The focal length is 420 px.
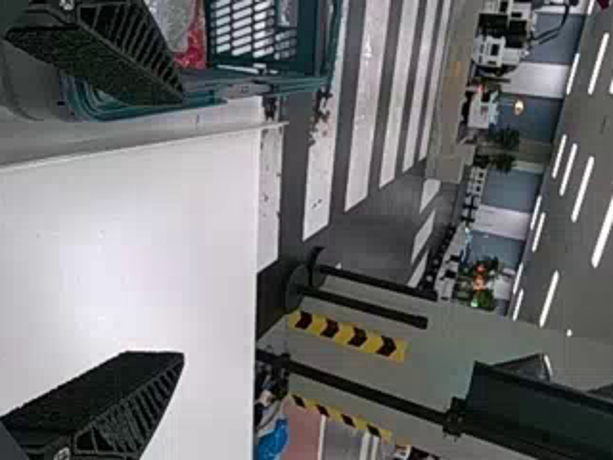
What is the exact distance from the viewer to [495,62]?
26.167 ft

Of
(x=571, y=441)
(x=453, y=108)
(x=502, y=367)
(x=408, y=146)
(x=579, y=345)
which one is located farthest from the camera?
(x=453, y=108)

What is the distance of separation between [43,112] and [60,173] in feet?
0.583

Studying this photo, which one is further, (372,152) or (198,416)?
(372,152)

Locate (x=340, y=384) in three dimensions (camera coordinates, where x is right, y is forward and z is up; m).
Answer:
(0.147, 1.777, -0.663)

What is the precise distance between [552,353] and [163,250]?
2.791m

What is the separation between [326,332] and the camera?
104.69 inches

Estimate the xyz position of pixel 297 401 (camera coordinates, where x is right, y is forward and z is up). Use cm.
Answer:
(-5.4, 291.6, -119.9)

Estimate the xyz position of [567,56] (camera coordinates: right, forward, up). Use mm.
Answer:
(8231, 12279, 5476)

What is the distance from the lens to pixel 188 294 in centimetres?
55.6

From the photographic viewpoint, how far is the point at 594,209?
20.511 feet

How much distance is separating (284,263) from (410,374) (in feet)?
3.403

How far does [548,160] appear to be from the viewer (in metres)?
13.107

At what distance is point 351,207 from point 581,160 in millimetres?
7095

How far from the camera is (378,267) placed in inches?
194.65

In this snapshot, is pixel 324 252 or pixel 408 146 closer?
pixel 324 252

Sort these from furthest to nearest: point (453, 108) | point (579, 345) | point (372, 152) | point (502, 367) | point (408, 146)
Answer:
point (453, 108)
point (408, 146)
point (372, 152)
point (579, 345)
point (502, 367)

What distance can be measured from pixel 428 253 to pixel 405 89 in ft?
18.659

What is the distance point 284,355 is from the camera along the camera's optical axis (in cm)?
282.3

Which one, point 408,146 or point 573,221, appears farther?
point 573,221

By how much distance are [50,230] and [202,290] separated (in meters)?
0.239

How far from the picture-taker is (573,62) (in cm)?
1223.1

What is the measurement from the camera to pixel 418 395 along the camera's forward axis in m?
2.512
